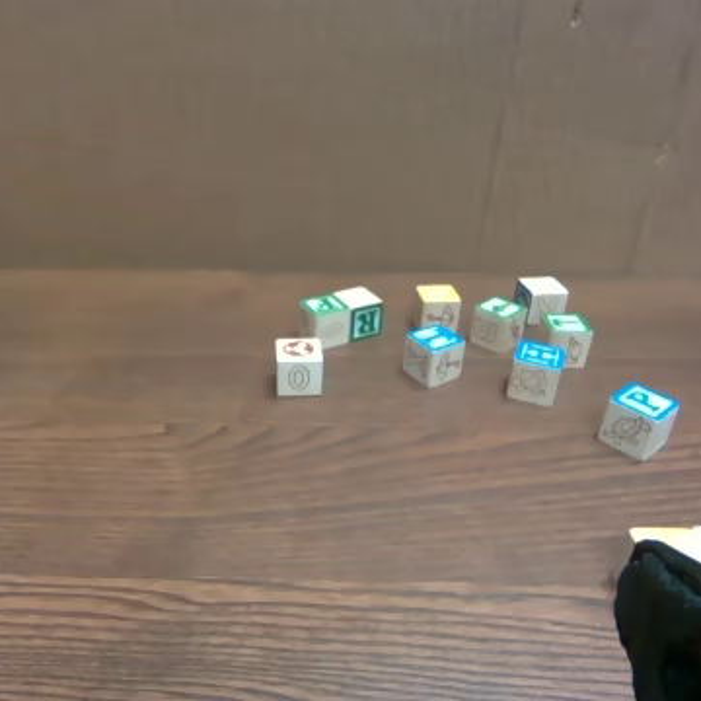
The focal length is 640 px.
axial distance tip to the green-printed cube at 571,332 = 339 millimetres
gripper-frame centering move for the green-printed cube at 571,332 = 207 millimetres to the right, then 112 millimetres down
